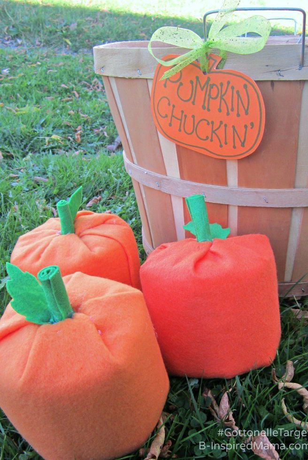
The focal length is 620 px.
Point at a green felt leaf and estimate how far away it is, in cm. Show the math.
Position in the image: (27, 295)
Opposite edges: (7, 262), (44, 324)
Size in the image = √((44 - 7)² + (324 - 262)²) = 72 px
Actual size ≈ 5.4 cm
Distance = focal length × actual size / size in the image = 620 × 5.4 / 72 = 46.5 cm
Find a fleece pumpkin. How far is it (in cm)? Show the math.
Position in the image: (213, 303)
Opposite edges: (188, 199), (230, 377)
Size in the image = √((230 - 188)² + (377 - 199)²) = 183 px
Actual size ≈ 15.5 cm
Distance = focal length × actual size / size in the image = 620 × 15.5 / 183 = 52.5 cm
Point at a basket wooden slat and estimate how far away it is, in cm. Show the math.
Position in the image: (146, 155)
Opposite edges: (129, 80), (166, 241)
Size in the image = √((166 - 129)² + (241 - 80)²) = 165 px
Actual size ≈ 15.9 cm
Distance = focal length × actual size / size in the image = 620 × 15.9 / 165 = 59.7 cm
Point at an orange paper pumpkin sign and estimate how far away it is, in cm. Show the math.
Position in the image: (209, 110)
Opposite edges: (152, 87), (263, 131)
Size in the image = √((263 - 152)² + (131 - 87)²) = 119 px
Actual size ≈ 10.4 cm
Distance = focal length × actual size / size in the image = 620 × 10.4 / 119 = 54.2 cm
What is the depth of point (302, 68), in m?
0.49
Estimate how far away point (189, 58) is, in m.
0.52
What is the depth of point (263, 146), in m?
0.53
